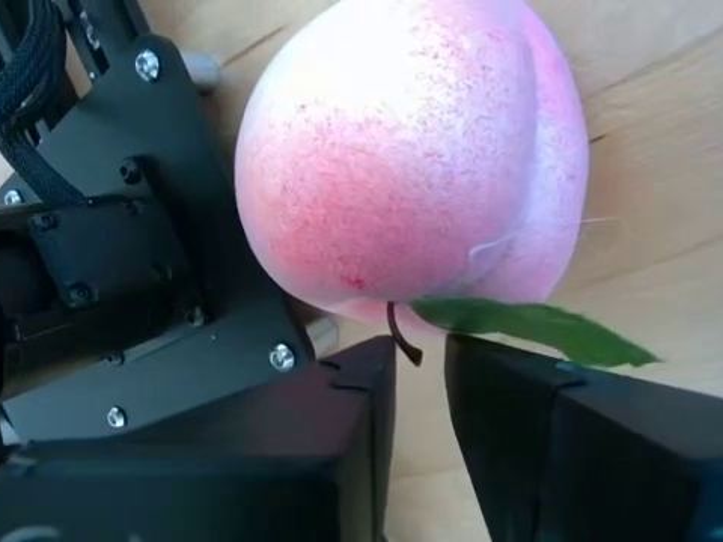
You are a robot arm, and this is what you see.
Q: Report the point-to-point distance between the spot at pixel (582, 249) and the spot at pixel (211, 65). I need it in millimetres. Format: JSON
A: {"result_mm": 145}
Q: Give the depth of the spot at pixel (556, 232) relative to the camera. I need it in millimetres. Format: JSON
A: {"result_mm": 101}
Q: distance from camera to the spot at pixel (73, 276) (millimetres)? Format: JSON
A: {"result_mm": 131}
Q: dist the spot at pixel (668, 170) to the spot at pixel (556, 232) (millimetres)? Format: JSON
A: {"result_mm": 49}
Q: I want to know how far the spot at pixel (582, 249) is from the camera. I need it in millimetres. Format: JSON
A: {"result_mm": 140}
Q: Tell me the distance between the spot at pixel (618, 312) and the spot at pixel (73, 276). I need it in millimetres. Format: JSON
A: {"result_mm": 152}
